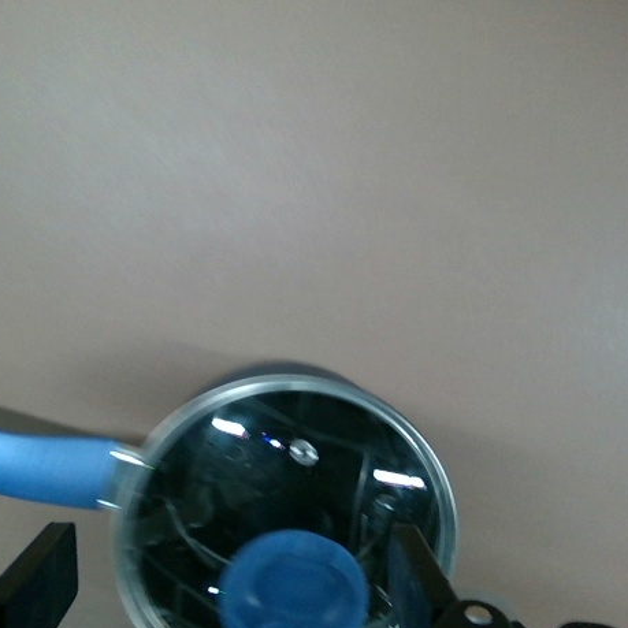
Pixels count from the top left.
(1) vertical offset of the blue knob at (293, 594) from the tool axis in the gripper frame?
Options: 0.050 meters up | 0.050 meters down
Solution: 0.050 meters down
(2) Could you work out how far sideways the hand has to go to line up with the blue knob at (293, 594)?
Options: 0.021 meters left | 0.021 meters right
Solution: 0.021 meters right
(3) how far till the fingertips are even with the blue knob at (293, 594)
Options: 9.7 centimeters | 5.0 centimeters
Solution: 5.0 centimeters
